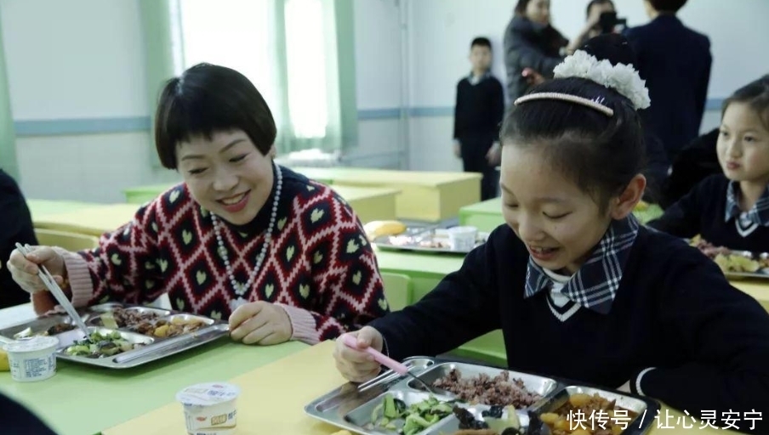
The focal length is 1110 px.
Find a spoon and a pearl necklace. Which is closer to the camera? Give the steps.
Spoon: at (384, 360), depth ≈ 134.7 cm
Pearl necklace: at (264, 251), depth ≈ 170.7 cm
Comparison: 134.7 < 170.7
Closer to the camera: spoon
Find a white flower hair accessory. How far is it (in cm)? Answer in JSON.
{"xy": [606, 76], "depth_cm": 137.9}
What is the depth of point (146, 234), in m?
1.809
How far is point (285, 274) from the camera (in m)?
1.681
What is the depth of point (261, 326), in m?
1.536
